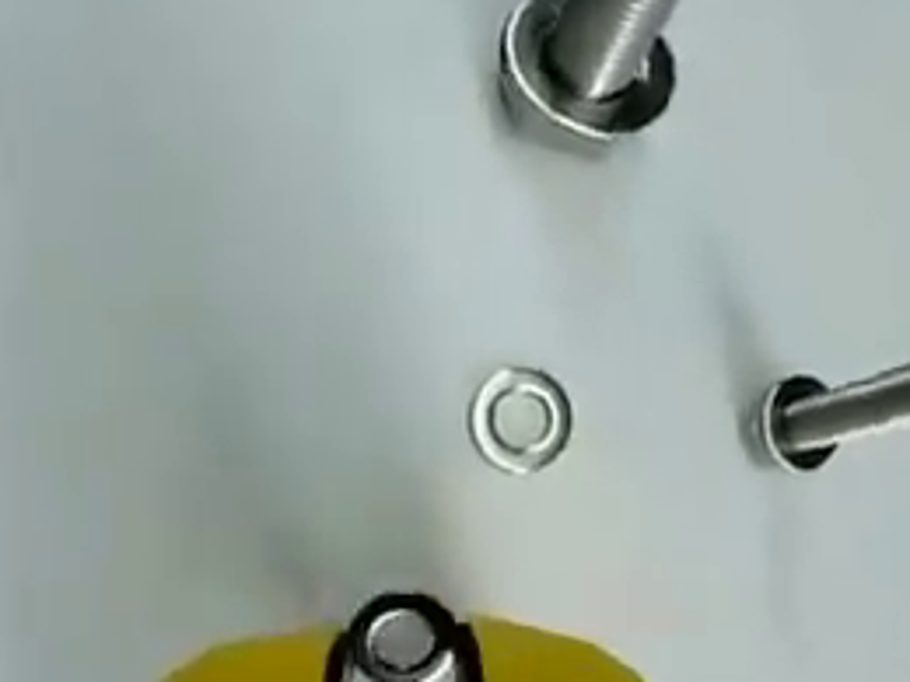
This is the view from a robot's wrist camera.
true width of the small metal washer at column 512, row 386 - 0.8 inches
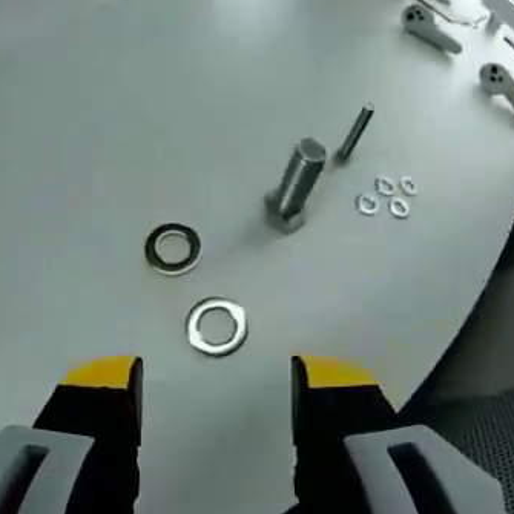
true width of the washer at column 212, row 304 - 1.4 inches
